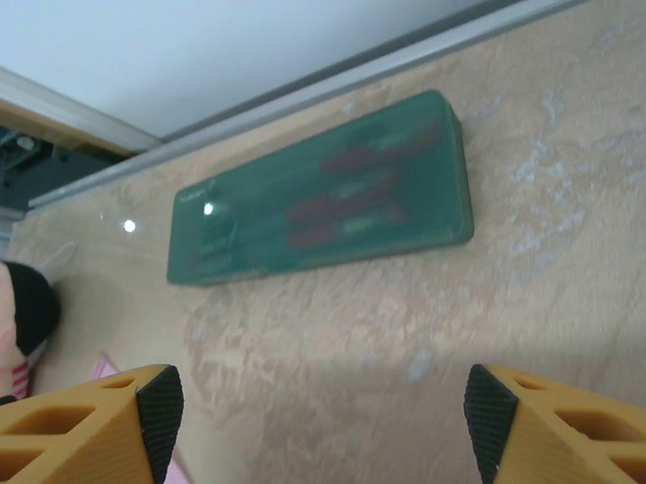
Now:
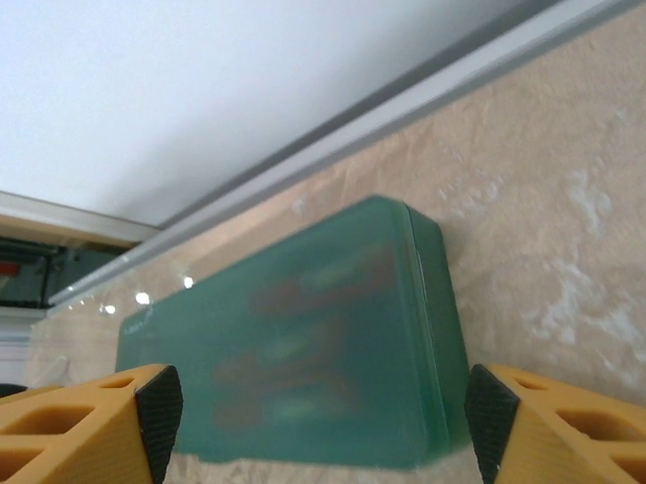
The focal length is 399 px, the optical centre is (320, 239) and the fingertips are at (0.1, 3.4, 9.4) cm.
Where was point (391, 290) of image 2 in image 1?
[439, 145]
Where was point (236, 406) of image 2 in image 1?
[310, 230]
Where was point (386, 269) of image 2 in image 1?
[435, 136]
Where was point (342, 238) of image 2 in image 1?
[405, 117]
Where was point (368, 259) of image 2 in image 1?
[424, 128]
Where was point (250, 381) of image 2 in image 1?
[324, 212]
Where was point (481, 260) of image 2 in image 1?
[485, 140]
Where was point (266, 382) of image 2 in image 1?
[338, 211]
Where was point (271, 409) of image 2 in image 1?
[340, 227]
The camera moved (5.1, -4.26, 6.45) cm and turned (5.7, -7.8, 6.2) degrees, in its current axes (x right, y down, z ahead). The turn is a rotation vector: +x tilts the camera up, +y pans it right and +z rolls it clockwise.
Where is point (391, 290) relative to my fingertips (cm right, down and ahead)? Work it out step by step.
Same point in image 1: (439, 145)
Lens distortion: small
Corrected for the turn = (439, 145) rotated by (-5.7, 7.8, -6.2) degrees = (489, 167)
Parallax in y = 167 - 290 = -123 px
Pixels from centre = 167 - 239 = -72 px
Depth = (focal length × move down - pixels from centre × move ahead) / parallax = (399 × (-4.26) - (-72) × 6.45) / (-123) = (-1699.74 - (-464.4)) / (-123) = -1235.34 / (-123) = 10.0 cm
Right of the camera = (x - centre x) × depth / focal length = (391 - 320) × 10.0 / 399 = 1.8 cm
Down from the camera = (y - centre y) × depth / focal length = (290 - 239) × 10.0 / 399 = 1.3 cm
Offset = (right, down, depth) - fingertips = (1.8, 1.3, 10.0) - (0.1, 3.4, 9.4) = (1.7, -2.1, 0.6) cm
Between the fingers? no
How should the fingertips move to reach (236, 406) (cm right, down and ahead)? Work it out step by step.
Same point in image 1: (310, 230)
Lens distortion: small
Corrected for the turn = (310, 230) rotated by (-5.7, 7.8, -6.2) degrees = (366, 268)
Parallax in y = 268 - 406 = -138 px
Pixels from centre = 268 - 239 = 29 px
Depth = (focal length × move down - pixels from centre × move ahead) / parallax = (399 × (-4.26) - 29 × 6.45) / (-138) = (-1699.74 - 187.05) / (-138) = -1886.79 / (-138) = 13.7 cm
Right of the camera = (x - centre x) × depth / focal length = (236 - 320) × 13.7 / 399 = -2.9 cm
Down from the camera = (y - centre y) × depth / focal length = (406 - 239) × 13.7 / 399 = 5.7 cm
Offset = (right, down, depth) - fingertips = (-2.9, 5.7, 13.7) - (0.1, 3.4, 9.4) = (-3.0, 2.3, 4.3) cm
Between the fingers? no
